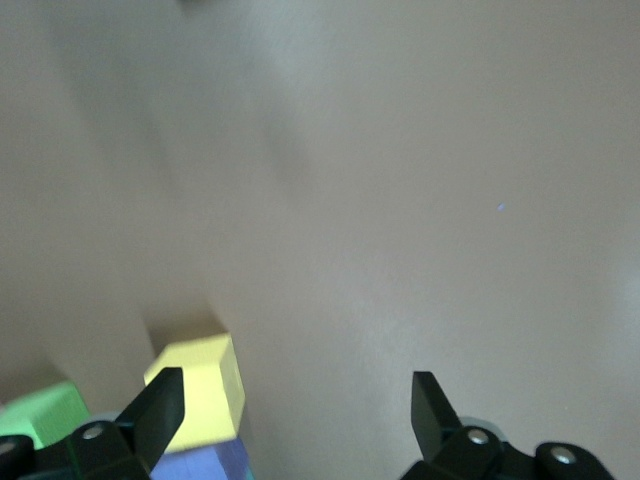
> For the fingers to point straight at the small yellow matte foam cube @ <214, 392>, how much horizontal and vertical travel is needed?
Left by 2.9 in, down by 2.4 in.
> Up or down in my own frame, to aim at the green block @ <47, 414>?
Down.
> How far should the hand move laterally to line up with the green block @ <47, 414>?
Left by 8.5 in.
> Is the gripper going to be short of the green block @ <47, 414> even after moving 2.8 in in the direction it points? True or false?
True.
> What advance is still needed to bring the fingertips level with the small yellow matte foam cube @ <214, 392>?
4.9 in.
